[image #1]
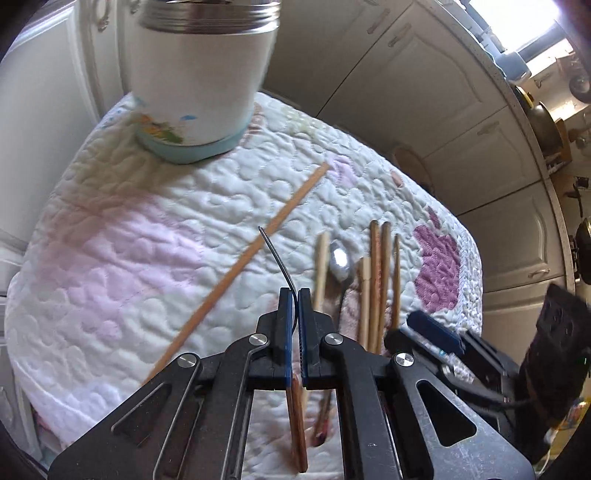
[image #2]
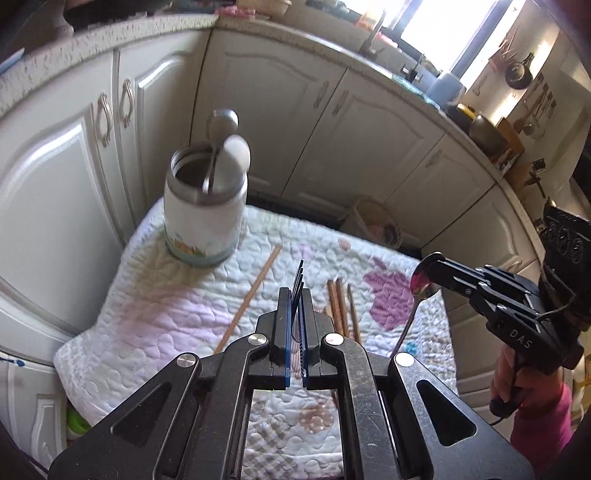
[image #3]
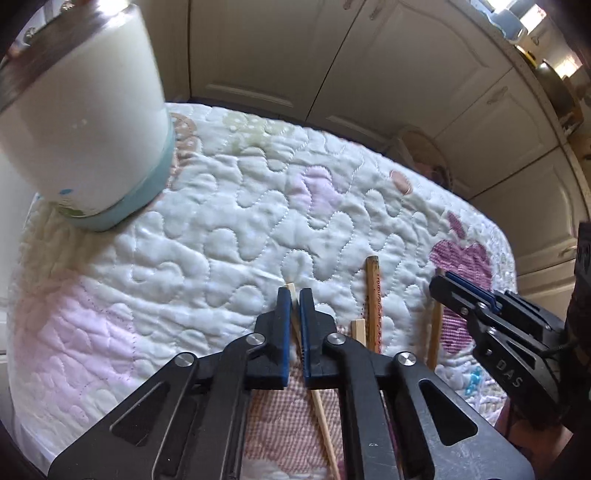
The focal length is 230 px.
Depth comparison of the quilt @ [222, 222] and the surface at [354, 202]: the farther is the surface at [354, 202].
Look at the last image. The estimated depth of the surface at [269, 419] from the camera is 0.106 metres.
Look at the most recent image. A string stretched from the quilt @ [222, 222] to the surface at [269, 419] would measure 0.126 metres.
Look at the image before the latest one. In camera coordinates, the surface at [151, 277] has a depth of 0.246 metres.
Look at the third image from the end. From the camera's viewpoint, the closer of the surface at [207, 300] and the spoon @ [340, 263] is the surface at [207, 300].
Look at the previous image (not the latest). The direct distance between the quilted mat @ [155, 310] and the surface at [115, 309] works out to 0.055 metres.
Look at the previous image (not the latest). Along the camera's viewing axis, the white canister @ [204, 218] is 0.214 metres out.
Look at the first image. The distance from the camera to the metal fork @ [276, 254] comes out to 0.171 metres.
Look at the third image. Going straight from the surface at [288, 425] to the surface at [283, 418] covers 0.007 metres.
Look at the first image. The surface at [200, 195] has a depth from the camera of 0.159 metres.
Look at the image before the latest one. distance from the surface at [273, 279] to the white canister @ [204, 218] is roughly 0.137 metres
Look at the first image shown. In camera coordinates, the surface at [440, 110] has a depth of 0.561 metres.
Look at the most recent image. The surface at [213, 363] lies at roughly 0.072 metres from the camera.
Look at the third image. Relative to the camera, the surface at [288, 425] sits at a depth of 0.108 metres.
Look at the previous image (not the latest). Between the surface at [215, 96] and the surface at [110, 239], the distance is 0.583 metres.
